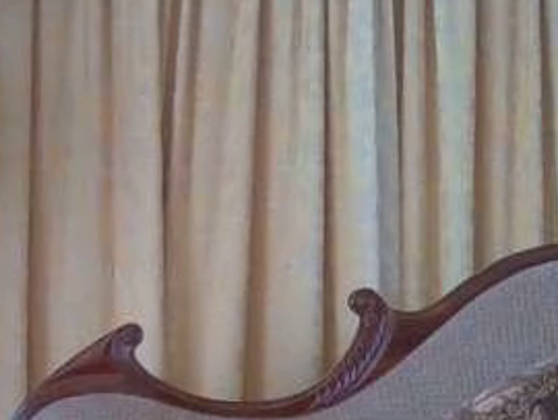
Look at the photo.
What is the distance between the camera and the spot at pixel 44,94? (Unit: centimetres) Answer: About 236.0 centimetres.
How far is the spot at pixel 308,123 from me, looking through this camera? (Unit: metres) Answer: About 2.461 metres.
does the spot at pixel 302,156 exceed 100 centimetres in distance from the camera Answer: Yes.
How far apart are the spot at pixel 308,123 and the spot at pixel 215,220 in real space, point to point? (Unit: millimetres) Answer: About 389 millimetres.
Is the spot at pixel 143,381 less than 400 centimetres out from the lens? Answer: Yes.
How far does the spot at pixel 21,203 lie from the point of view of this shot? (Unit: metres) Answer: About 2.314 metres.
